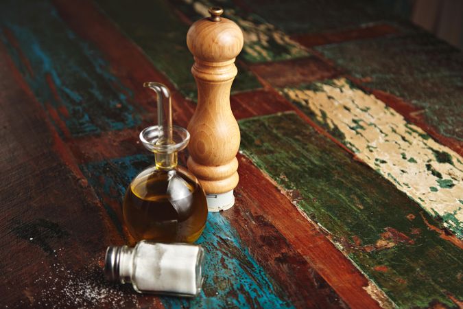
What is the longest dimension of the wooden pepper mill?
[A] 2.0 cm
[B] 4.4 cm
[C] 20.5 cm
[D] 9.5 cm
C
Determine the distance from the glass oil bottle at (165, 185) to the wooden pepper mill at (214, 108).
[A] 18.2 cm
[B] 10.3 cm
B
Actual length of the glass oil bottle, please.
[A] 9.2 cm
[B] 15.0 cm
B
